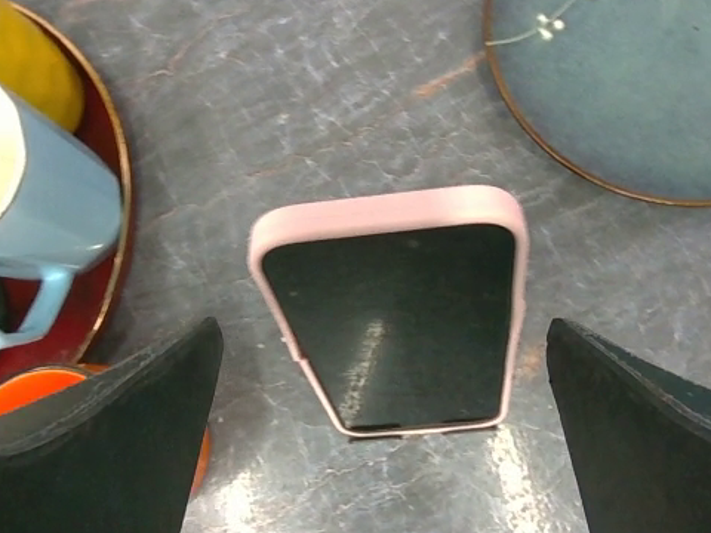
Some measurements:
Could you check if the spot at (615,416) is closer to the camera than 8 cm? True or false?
False
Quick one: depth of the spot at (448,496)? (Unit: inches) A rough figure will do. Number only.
12
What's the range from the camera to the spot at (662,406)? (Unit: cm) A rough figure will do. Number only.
9
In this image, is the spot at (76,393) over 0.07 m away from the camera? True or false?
True
